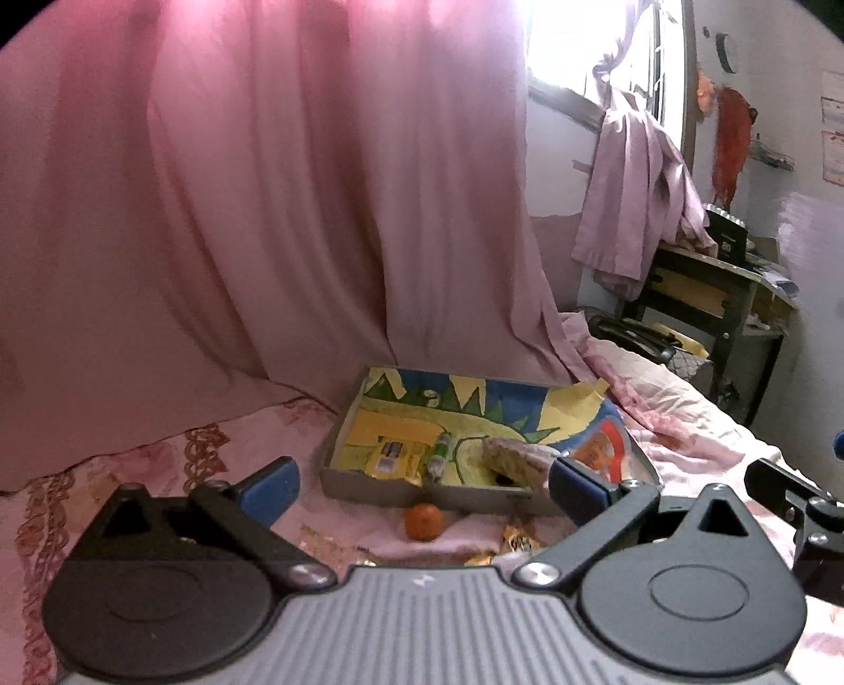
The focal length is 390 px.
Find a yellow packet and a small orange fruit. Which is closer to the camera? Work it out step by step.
Yellow packet: pixel (393, 456), depth ≈ 37.2 cm
Small orange fruit: pixel (423, 522), depth ≈ 31.6 cm
Comparison: 31.6 < 37.2
Closer: small orange fruit
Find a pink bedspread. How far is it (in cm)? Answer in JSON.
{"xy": [174, 464], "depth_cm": 32.6}
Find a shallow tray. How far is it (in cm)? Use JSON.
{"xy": [417, 493], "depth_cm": 34.1}
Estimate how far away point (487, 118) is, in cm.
50.5
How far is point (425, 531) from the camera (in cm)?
31.4
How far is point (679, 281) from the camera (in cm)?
84.6
